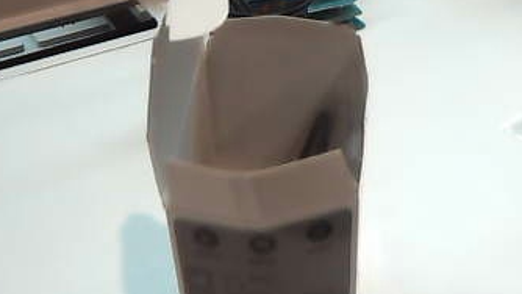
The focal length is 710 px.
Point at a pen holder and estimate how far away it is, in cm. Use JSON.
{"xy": [257, 118], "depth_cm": 40.2}
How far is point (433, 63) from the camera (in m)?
0.66
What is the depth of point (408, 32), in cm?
69.7
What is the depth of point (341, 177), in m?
0.27
